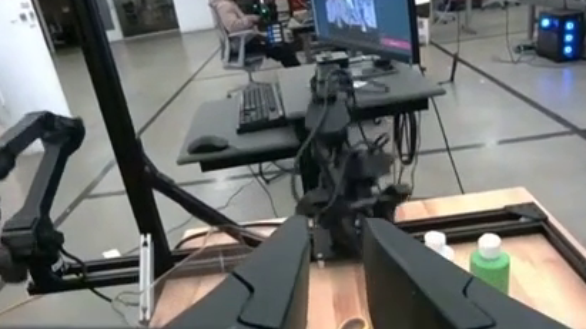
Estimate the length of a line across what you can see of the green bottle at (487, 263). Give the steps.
True size ≈ 4.8 cm
Endpoints: (471, 263), (509, 263)
Size in pixels = 509 - 471 = 38 px
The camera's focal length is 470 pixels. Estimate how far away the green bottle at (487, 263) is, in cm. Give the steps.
Depth = focal length * true size / size in pixels = 470 * 4.8 / 38 = 59.4 cm
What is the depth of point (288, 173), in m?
3.390
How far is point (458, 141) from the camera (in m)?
3.578
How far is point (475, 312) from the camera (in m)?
0.062
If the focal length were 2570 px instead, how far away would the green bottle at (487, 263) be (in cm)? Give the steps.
Depth = focal length * true size / size in pixels = 2570 * 4.8 / 38 = 324.6 cm
